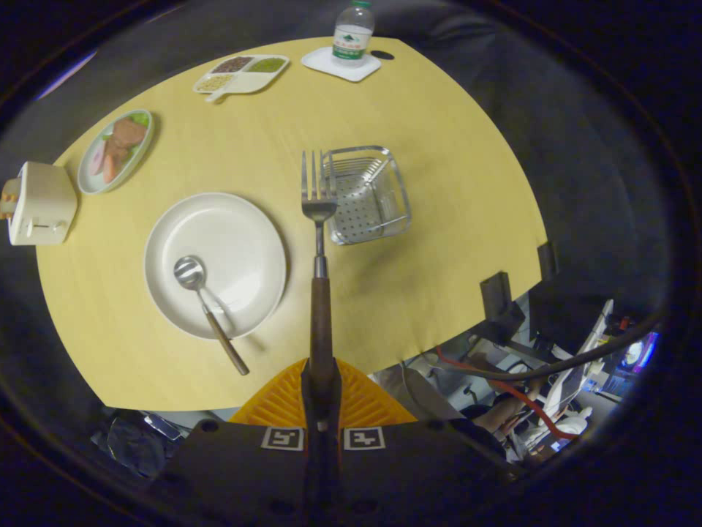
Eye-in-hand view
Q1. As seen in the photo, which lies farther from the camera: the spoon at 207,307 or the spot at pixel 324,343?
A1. spoon at 207,307

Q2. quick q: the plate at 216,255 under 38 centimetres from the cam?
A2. yes

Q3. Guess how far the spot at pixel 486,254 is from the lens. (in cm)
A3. 34.2

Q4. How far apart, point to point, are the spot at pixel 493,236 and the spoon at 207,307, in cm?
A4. 44.1

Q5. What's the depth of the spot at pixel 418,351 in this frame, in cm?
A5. 32.6

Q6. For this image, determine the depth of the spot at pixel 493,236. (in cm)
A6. 34.5

